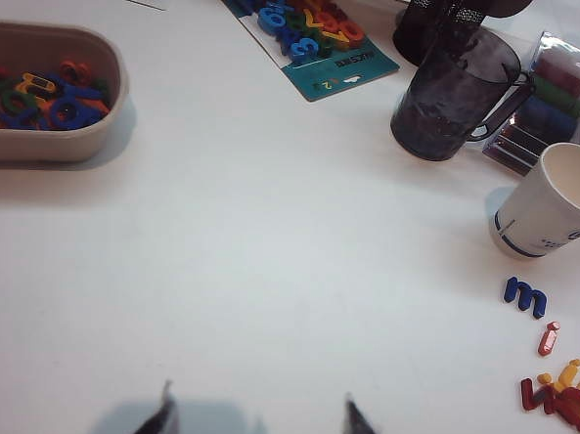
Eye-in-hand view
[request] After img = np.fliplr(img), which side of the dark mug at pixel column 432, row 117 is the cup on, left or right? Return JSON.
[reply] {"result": "left"}
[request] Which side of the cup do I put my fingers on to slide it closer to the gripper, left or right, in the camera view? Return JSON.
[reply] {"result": "right"}
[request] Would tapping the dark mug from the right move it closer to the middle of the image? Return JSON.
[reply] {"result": "yes"}
